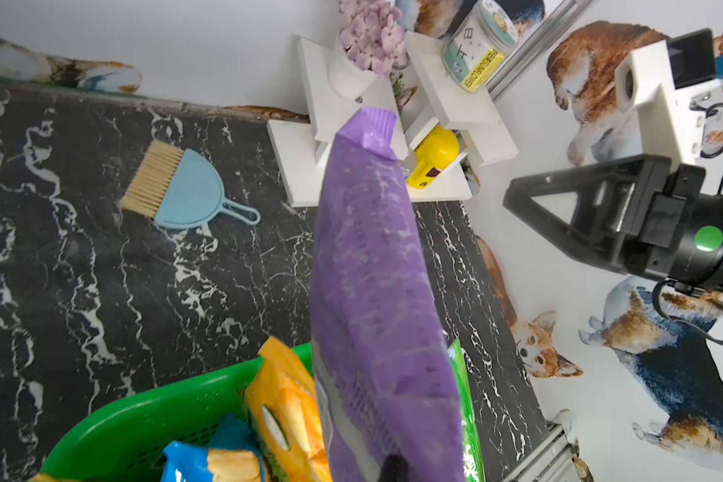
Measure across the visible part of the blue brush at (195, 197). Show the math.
Real span ≈ 10.4 cm
Opposite edges: (181, 229), (211, 165)
Span in pixels = sqrt((211 - 181)^2 + (229 - 165)^2) = 71 px
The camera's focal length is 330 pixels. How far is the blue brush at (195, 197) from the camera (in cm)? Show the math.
Distance = focal length * real span / span in pixels = 330 * 10.4 / 71 = 48.3 cm
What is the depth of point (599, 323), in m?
0.683
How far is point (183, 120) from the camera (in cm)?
50.0
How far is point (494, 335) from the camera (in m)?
0.745
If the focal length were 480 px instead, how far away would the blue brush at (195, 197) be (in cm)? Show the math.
Distance = focal length * real span / span in pixels = 480 * 10.4 / 71 = 70.3 cm
